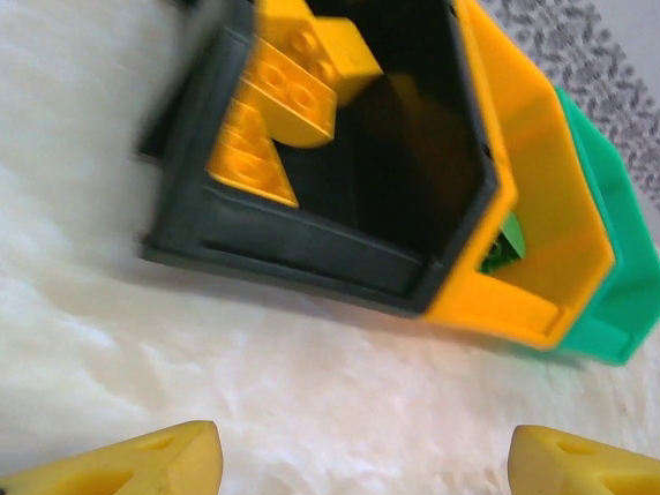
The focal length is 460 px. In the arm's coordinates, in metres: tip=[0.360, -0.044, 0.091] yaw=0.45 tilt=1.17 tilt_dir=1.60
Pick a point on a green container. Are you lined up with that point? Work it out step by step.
Green container: at (635, 297)
Spot straight below the gripper: (193, 480)
Offset right in the image ≈ 0.301 m
Offset up in the image ≈ 0.156 m
Image right, in the arm's axes = (cos(yaw), sin(yaw)) = (cos(0.45), sin(0.45)) = (0.900, 0.435)
Image up, in the arm's axes = (-sin(yaw), cos(yaw)) = (-0.435, 0.900)
Move = offset right * image right + offset up * image up = 0.301 * (0.900, 0.435) + 0.156 * (-0.435, 0.900) = (0.203, 0.271) m
Target = tip + move = (0.360, -0.044) + (0.203, 0.271) = (0.563, 0.227) m
Distance to move = sqrt(0.203^2 + 0.271^2) = 0.339 m
Lined up (within 0.02 m)? 0.339 >= 0.02, so no
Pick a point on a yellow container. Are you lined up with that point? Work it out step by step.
Yellow container: at (532, 300)
Spot straight below the gripper: (193, 480)
Offset right in the image ≈ 0.147 m
Offset up in the image ≈ 0.100 m
Image right, in the arm's axes = (cos(yaw), sin(yaw)) = (cos(0.45), sin(0.45)) = (0.900, 0.435)
Image up, in the arm's axes = (-sin(yaw), cos(yaw)) = (-0.435, 0.900)
Move = offset right * image right + offset up * image up = 0.147 * (0.900, 0.435) + 0.100 * (-0.435, 0.900) = (0.089, 0.154) m
Target = tip + move = (0.360, -0.044) + (0.089, 0.154) = (0.449, 0.110) m
Distance to move = sqrt(0.089^2 + 0.154^2) = 0.178 m
Lined up (within 0.02 m)? 0.178 >= 0.02, so no
